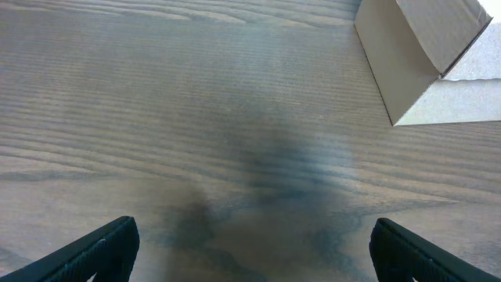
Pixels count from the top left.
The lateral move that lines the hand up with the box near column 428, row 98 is 12.6 centimeters to the right.
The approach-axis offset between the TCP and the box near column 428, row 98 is 10.4 centimeters.
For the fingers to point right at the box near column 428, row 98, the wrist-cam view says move up.
